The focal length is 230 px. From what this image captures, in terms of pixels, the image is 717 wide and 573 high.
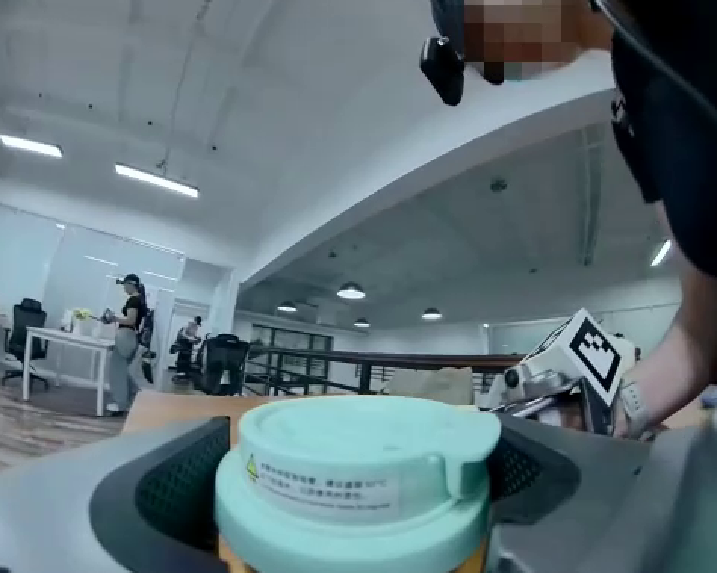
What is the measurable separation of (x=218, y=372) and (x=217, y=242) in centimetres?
248.9

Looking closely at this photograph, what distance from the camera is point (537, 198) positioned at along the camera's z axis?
283.2cm

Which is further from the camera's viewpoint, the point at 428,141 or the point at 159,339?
the point at 159,339

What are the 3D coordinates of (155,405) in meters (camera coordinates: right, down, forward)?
(-0.574, 0.325, 0.458)

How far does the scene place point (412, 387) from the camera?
30.35 inches

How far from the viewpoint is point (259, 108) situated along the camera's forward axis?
2.353 m

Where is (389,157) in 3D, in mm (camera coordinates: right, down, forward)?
(243, -1016, 1681)

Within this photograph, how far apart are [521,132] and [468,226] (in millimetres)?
2915

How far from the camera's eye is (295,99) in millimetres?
2265

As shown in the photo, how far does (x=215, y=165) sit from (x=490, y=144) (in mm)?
3903

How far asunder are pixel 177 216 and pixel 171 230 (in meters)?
0.270

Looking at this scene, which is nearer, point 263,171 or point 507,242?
point 263,171

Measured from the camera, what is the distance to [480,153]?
47.63 inches

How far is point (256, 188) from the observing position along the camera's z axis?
375.7 cm

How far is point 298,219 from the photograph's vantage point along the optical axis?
2631 millimetres

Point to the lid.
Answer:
(359, 495)

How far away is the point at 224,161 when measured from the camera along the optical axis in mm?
3125

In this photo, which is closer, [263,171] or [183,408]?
[183,408]
